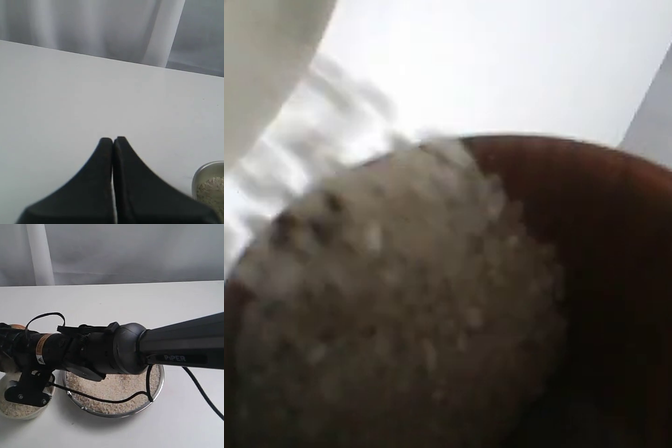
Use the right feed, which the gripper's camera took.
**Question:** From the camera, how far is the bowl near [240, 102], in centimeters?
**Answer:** 14.8 cm.

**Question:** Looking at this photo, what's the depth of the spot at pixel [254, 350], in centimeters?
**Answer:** 8.5 cm.

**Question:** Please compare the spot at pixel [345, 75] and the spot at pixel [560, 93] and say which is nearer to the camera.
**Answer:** The spot at pixel [345, 75].

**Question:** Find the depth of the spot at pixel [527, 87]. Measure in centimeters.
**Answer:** 39.7 cm.

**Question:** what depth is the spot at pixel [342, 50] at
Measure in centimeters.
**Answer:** 23.0 cm.

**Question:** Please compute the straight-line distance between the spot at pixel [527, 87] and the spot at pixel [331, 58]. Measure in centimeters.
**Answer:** 19.2 cm.

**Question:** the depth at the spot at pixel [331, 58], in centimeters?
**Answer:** 22.8 cm.

